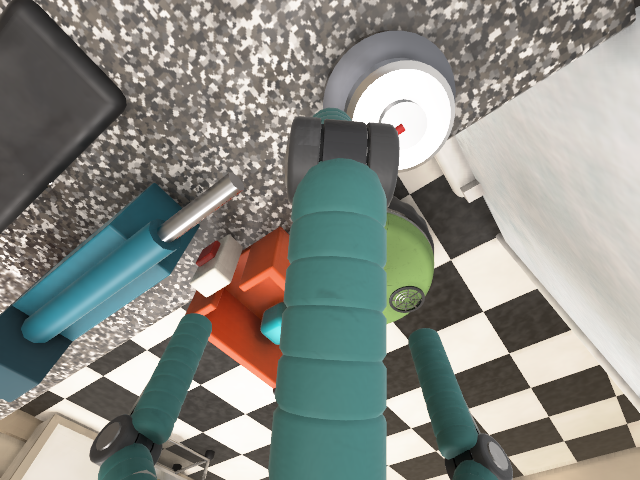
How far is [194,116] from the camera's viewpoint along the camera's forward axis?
0.265 meters

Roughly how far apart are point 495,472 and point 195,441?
9.180ft

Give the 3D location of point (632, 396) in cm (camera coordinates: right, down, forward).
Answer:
(74.5, 37.3, 78.2)

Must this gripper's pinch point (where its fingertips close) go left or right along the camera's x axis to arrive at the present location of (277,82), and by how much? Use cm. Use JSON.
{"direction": "left", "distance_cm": 3.1}

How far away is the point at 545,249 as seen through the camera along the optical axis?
81.2 cm

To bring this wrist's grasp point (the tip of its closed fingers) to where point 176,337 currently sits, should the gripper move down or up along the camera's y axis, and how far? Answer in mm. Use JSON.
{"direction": "down", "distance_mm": 23}

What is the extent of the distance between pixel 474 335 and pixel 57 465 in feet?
8.485

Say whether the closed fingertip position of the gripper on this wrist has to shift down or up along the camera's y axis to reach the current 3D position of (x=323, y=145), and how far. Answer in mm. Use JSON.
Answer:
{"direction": "up", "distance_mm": 29}

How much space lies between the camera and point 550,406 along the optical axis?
209.0 cm

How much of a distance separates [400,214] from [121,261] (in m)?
1.024

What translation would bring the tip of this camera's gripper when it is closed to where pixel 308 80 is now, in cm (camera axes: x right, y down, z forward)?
(-0.7, -13.7, 12.0)

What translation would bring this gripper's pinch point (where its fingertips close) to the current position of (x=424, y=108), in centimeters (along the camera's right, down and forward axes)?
(6.4, -9.4, 6.7)

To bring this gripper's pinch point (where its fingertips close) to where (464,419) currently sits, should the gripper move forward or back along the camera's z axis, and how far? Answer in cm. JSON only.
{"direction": "back", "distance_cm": 2.0}

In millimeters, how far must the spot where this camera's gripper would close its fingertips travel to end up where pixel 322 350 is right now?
94

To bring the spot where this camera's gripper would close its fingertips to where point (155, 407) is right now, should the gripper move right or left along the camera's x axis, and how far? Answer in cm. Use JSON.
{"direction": "left", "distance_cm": 5.1}

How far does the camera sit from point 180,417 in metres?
2.174

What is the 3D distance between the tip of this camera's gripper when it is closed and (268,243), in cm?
17.8

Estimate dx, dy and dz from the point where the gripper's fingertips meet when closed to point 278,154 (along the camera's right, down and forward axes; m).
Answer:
(-0.034, -0.089, 0.151)

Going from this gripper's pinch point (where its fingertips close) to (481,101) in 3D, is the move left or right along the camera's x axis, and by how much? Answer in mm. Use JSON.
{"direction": "right", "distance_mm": 128}

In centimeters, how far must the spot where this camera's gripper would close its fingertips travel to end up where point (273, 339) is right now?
24.4
